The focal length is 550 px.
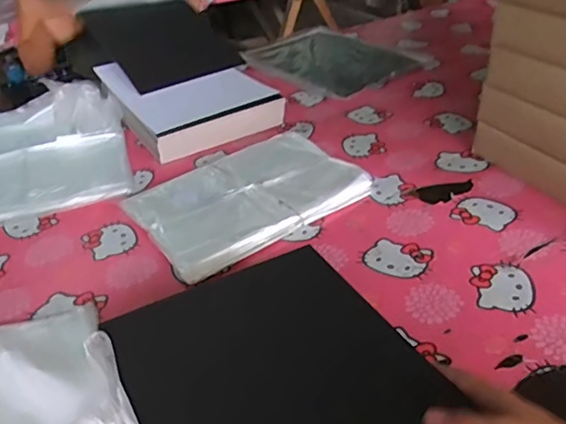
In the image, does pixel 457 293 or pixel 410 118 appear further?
pixel 410 118

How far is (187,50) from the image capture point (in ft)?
4.75

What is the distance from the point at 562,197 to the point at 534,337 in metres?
0.27

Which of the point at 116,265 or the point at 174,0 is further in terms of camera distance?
the point at 174,0

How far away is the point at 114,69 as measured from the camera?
1168mm

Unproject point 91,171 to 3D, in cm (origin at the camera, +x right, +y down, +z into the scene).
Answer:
(-33.2, -6.9, 95.3)

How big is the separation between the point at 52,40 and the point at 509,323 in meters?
1.20

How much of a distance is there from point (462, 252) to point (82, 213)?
0.57m

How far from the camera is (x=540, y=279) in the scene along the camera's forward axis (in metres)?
0.67

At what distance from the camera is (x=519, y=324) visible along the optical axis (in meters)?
0.62

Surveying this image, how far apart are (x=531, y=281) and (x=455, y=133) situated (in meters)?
0.41

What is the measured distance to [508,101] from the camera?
0.82 metres

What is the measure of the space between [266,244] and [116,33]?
0.86 meters

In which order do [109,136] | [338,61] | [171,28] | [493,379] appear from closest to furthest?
[493,379] → [109,136] → [338,61] → [171,28]

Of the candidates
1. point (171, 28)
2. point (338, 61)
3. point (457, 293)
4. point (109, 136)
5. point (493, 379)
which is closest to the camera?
point (493, 379)

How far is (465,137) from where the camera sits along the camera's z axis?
988mm

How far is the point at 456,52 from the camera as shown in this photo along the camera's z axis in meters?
1.42

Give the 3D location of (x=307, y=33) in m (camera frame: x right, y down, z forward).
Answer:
(0.069, -0.500, 1.540)

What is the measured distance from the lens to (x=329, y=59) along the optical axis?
1.31m

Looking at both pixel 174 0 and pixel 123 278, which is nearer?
pixel 123 278

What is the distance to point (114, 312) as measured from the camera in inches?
26.93

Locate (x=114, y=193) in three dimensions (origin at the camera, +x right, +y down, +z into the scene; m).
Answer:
(-0.274, -0.030, 0.898)

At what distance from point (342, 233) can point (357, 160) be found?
0.706 feet
